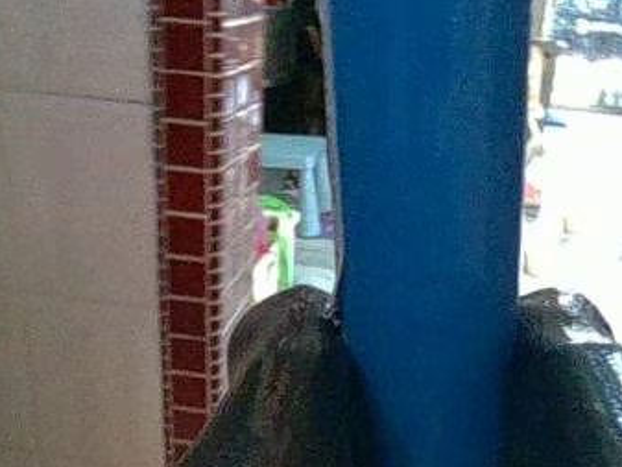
| depth of the blue broom handle at pixel (425, 222) | 0.074 meters |
| distance camera to the surface at (491, 455) | 0.083 meters |
| the surface at (11, 244) distance to camera | 0.910 meters |
| the surface at (344, 427) depth value | 0.073 meters |
